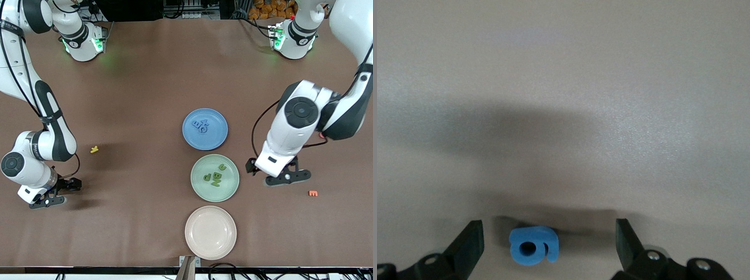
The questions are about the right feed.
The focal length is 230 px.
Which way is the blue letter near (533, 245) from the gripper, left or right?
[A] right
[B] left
B
